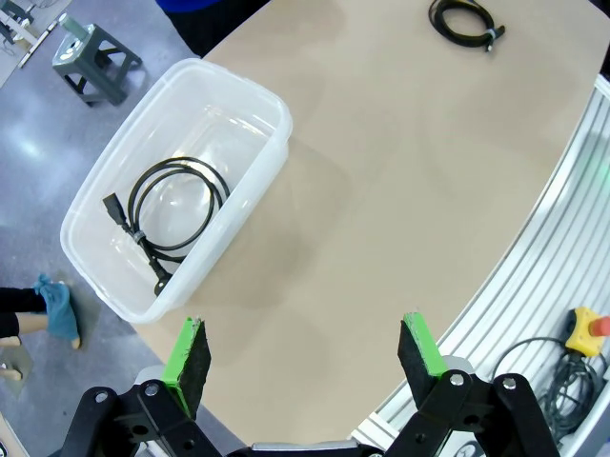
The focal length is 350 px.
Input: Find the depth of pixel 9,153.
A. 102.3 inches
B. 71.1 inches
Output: B.
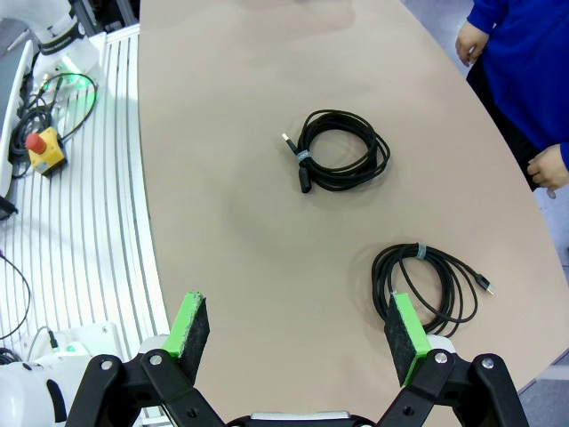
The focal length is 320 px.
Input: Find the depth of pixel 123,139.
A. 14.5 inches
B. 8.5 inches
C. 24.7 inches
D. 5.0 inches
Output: C.
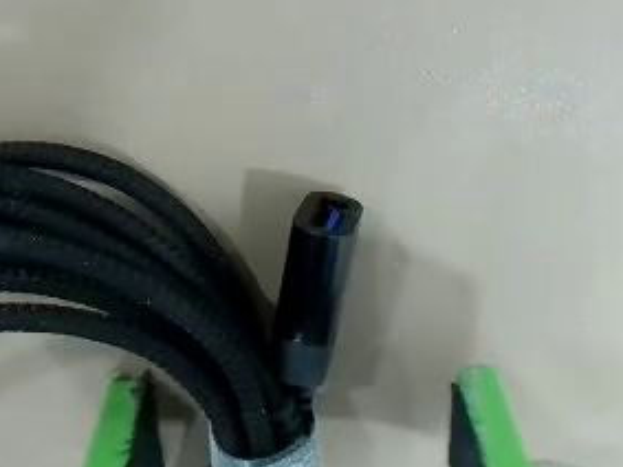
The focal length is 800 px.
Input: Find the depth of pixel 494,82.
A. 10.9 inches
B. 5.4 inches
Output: B.
